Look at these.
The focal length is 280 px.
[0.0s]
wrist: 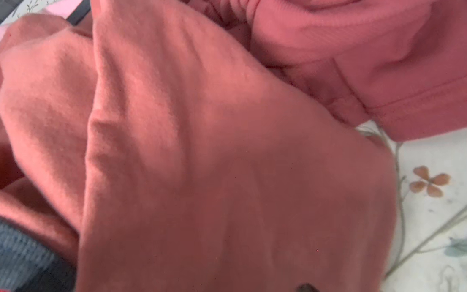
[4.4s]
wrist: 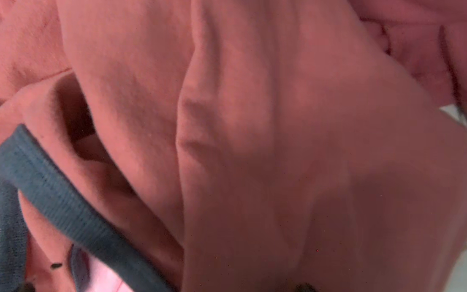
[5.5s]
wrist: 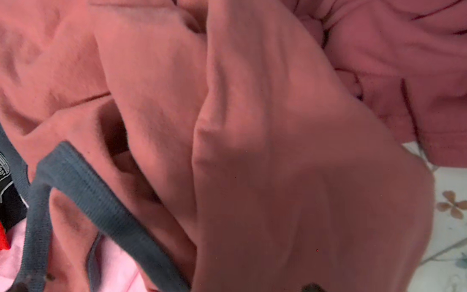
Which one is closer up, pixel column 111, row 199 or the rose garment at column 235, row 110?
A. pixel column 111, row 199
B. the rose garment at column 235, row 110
A
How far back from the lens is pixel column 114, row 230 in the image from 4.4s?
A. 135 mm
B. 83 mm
B
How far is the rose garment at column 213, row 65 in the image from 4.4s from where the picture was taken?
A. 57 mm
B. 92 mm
B
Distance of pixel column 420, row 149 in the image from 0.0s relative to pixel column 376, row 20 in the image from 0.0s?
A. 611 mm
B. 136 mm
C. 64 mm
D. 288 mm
C
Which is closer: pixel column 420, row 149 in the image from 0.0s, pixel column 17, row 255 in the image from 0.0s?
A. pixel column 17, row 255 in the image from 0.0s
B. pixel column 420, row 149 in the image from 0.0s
A
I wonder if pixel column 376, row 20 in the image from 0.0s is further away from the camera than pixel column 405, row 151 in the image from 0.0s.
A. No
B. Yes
A
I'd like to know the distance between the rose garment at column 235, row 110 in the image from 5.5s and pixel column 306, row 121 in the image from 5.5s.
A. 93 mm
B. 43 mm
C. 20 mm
B
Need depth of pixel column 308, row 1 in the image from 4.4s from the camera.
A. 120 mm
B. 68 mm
A
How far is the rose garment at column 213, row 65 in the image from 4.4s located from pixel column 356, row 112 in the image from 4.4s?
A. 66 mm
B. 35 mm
A
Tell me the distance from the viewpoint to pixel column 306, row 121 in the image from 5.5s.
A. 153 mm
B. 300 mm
A
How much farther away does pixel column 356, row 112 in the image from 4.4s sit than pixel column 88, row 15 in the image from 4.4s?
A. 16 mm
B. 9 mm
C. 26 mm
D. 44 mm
D
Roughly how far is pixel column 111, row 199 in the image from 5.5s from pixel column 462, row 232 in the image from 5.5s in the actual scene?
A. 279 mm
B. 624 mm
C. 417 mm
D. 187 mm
D
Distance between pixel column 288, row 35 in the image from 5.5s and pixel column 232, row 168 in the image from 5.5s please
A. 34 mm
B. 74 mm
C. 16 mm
B
